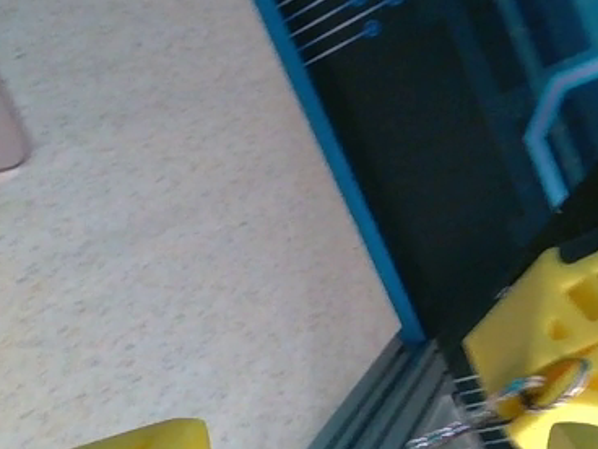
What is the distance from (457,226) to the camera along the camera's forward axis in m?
0.721

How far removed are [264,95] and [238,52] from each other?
0.048 m

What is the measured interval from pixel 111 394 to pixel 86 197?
0.429 feet

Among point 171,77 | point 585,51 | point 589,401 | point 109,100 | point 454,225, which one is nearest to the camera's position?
point 589,401

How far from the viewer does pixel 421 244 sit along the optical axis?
751 mm

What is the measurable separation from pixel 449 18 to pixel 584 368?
1.971 feet

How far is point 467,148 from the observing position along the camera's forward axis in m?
0.690

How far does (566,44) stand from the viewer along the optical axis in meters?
0.608

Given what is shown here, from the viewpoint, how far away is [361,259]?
2.312ft

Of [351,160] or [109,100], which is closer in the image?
[109,100]

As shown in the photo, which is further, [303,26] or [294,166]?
[303,26]

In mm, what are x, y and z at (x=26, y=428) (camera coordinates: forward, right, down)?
(361, -147, 111)

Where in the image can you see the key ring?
(551,389)

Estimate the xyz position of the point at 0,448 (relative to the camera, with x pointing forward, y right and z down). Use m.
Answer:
(0.347, -0.154, 0.116)

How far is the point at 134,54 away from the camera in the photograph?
0.520 metres

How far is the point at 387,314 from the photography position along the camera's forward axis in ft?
2.323

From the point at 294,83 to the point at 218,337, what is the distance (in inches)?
13.37

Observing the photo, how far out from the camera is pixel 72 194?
1.419 feet
